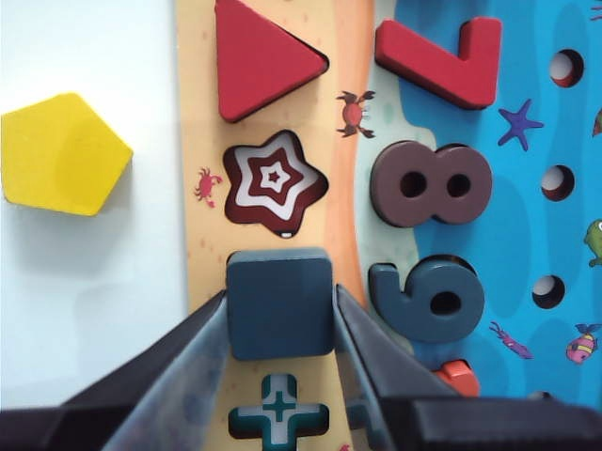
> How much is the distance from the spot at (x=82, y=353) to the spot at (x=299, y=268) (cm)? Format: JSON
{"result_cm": 8.5}
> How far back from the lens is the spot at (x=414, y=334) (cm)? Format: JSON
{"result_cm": 14.7}
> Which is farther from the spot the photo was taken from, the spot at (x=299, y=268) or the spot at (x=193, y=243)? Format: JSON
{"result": "spot at (x=193, y=243)"}
